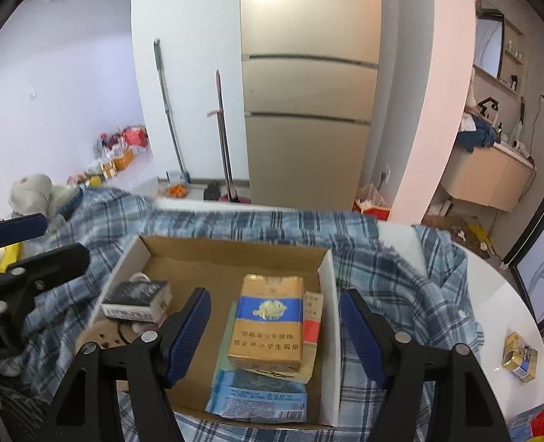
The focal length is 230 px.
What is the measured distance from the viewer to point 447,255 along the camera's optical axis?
0.848 feet

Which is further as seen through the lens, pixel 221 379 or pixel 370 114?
pixel 370 114

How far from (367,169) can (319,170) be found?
0.691 m

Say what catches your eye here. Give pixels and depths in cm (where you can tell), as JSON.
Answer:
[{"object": "small yellow-and-blue tin", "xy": [519, 357]}, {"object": "yellow-and-blue pack", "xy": [271, 318], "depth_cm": 16.2}, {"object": "white round table", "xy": [496, 292]}, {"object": "red packet", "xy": [541, 421]}, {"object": "light blue packet", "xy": [260, 395], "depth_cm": 13.8}]

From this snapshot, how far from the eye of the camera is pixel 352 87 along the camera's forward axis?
2.361ft

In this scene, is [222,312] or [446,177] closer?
[222,312]

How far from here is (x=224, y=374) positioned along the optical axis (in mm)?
155

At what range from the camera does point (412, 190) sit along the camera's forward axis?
1.048 metres

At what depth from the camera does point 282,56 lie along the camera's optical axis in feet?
2.248

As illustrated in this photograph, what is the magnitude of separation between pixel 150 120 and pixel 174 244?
1606 millimetres

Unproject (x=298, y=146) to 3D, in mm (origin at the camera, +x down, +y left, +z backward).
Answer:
(-316, -110, -925)

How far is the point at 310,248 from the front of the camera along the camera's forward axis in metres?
0.248

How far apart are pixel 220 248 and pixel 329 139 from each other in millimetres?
779

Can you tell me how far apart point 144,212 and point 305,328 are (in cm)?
32.2

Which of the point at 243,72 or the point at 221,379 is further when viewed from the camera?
the point at 243,72

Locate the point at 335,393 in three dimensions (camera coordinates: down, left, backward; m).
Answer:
(0.130, -0.049, -0.131)

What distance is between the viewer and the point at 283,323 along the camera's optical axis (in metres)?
0.158

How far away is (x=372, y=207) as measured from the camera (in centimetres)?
117.0
